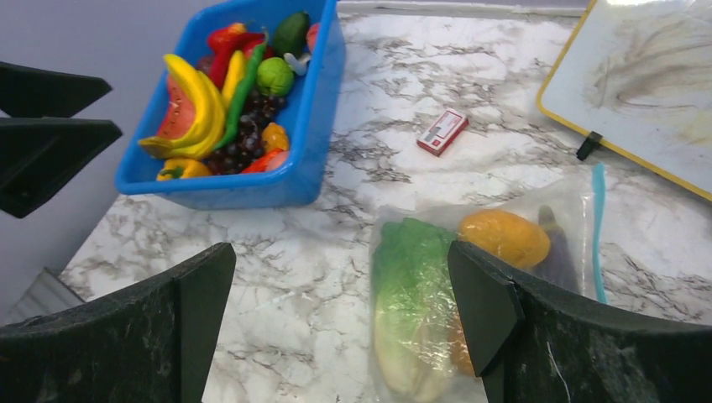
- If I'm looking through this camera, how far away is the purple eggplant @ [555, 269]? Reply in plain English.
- Roughly 14.9 in from the viewpoint.
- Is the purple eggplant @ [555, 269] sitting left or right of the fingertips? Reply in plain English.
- For the purple eggplant @ [555, 269], it's right.
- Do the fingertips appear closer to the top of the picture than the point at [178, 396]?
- Yes.
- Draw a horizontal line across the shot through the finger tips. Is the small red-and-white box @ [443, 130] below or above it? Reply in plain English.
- The small red-and-white box @ [443, 130] appears above the finger tips in the shot.
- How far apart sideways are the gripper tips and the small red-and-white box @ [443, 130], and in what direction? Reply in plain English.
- 5.1 in right, roughly.
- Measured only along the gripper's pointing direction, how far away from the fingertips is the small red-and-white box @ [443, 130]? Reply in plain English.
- 12.6 in forward.
